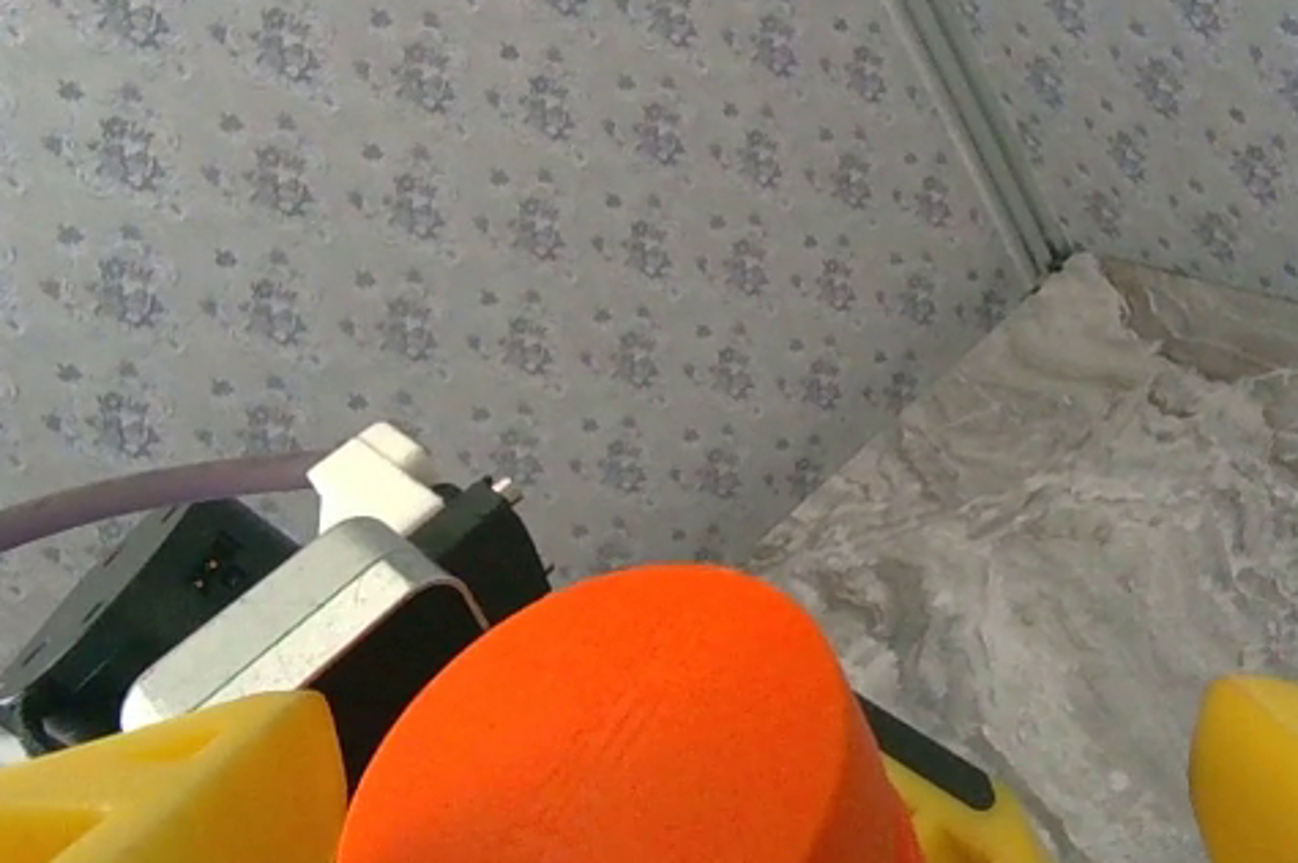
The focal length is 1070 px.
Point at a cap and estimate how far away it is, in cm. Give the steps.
Pixel: (616, 768)
Edges: (367, 775), (889, 775)
Size in the image = 889 - 367 = 522 px
Actual size ≈ 5.0 cm
Distance = focal length * actual size / size in the image = 1070 * 5.0 / 522 = 10.2 cm
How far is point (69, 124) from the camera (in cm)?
63.5
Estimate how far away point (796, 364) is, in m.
0.903
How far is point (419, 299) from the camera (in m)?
0.749
